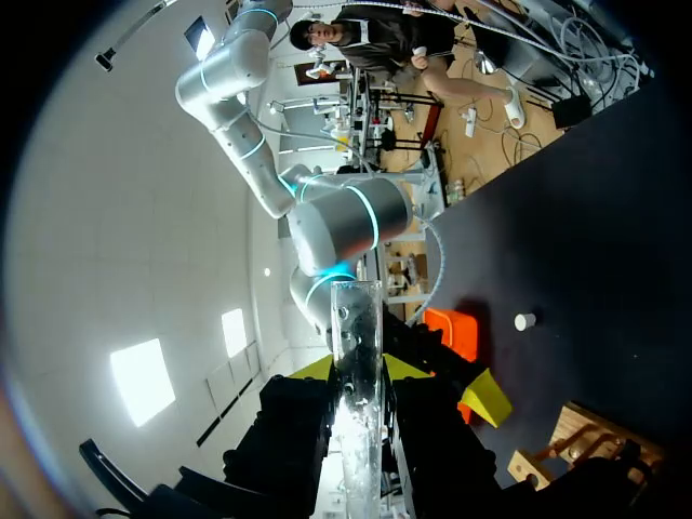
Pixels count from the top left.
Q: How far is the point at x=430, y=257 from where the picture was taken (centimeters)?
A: 64.3 centimeters
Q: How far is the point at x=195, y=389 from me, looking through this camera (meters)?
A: 1.673 meters
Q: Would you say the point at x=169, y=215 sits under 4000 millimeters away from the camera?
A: Yes
